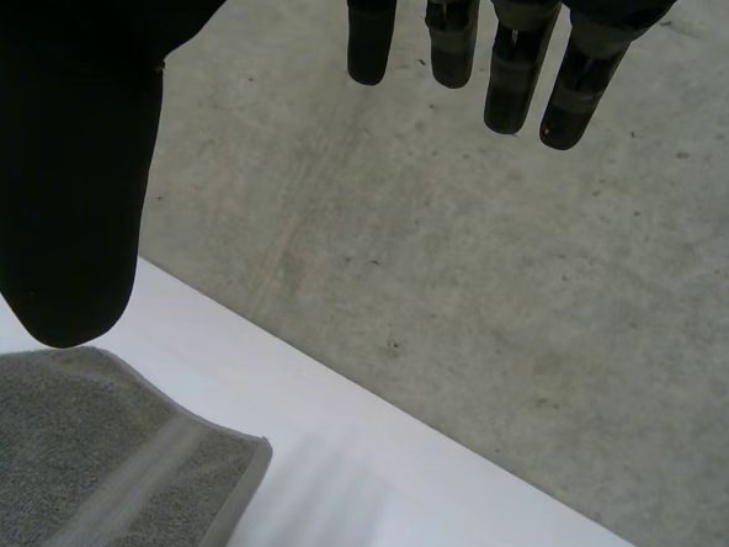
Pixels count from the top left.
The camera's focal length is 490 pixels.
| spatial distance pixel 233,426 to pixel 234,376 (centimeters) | 9.6 |
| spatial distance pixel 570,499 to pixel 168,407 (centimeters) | 52.1 |
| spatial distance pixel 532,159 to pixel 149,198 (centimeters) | 55.7 |
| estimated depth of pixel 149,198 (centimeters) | 73.9 |
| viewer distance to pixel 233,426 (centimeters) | 49.4 |
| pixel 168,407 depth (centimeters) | 46.5 |
